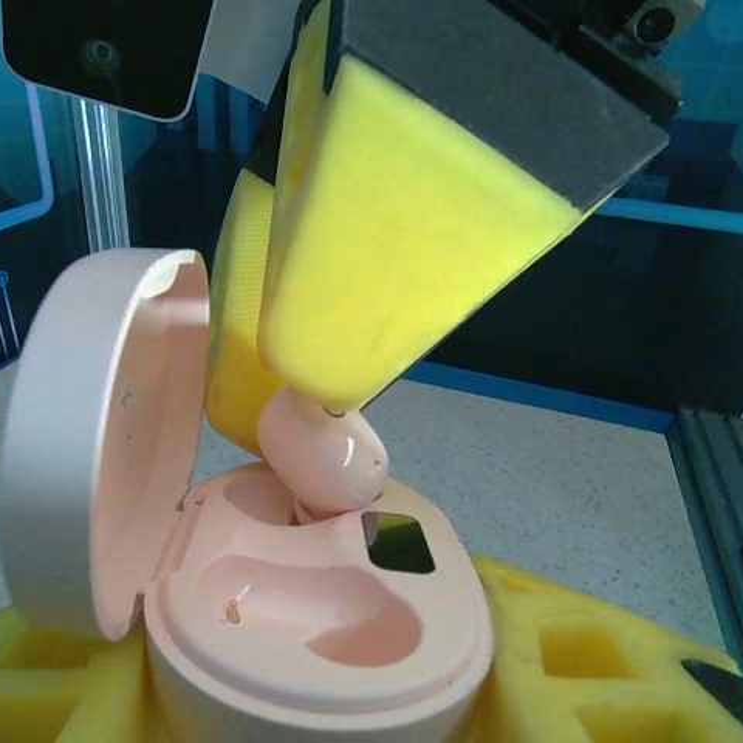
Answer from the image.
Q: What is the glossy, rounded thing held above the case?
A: It is a pink wireless earbud.
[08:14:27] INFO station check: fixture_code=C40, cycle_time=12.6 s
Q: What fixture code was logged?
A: C40
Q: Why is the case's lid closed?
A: It isn't; the lid is open.
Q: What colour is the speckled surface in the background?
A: White
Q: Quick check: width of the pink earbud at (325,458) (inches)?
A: 0.8
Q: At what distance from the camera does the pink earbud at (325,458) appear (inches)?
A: 3.2
